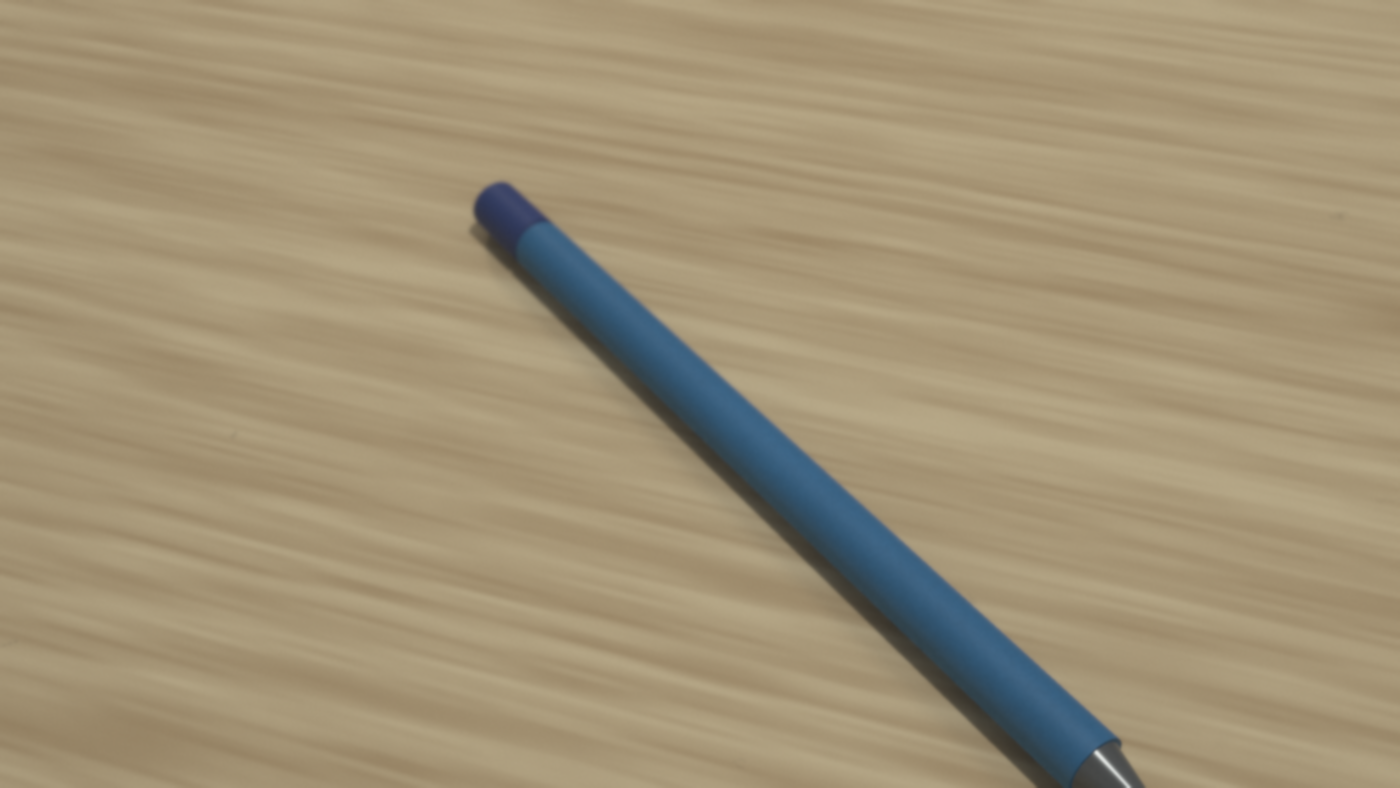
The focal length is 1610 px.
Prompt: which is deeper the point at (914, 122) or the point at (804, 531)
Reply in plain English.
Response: The point at (914, 122) is the farther one.

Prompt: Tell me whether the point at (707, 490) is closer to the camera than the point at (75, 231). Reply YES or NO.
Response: YES.

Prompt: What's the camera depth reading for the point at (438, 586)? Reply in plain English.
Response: Estimated at 19.6 cm.

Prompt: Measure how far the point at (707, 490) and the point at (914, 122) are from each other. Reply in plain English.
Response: Around 9.0 cm.

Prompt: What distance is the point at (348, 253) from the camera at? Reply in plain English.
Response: Its depth is about 24.5 cm.

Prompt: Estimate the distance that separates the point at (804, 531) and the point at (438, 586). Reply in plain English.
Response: The distance is about 4.5 cm.

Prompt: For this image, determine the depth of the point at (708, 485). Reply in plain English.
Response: 20.8 cm from the camera.

